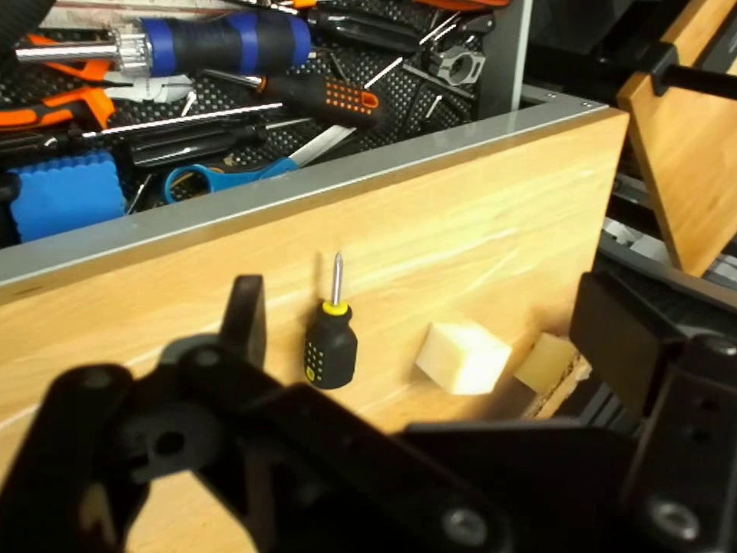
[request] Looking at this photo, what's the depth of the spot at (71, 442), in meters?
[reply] Approximately 0.083m.
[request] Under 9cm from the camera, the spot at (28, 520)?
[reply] Yes.
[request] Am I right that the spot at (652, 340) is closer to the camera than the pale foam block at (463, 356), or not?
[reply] Yes.
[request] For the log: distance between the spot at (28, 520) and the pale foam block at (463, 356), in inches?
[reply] Approximately 15.6in.
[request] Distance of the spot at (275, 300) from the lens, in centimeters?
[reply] Approximately 35.2cm.
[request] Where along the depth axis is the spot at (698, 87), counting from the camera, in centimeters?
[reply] Approximately 77.1cm.
